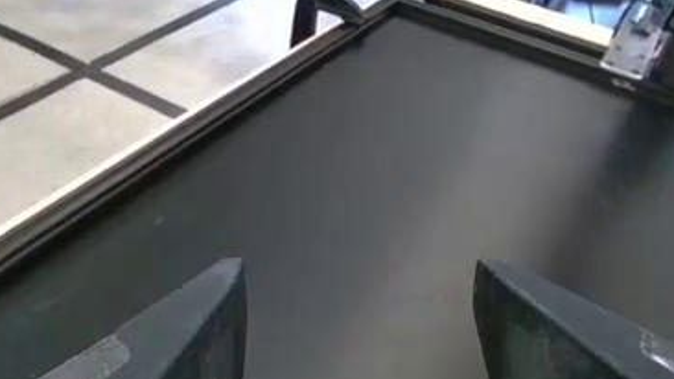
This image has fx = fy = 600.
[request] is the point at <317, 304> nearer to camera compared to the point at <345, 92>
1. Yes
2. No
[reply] 1. Yes
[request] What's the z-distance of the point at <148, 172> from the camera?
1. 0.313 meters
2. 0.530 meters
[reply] 2. 0.530 meters
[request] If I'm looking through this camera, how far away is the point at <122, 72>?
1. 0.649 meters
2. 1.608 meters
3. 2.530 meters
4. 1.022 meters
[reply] 3. 2.530 meters
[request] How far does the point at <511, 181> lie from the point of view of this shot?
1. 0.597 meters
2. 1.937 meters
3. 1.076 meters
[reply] 1. 0.597 meters
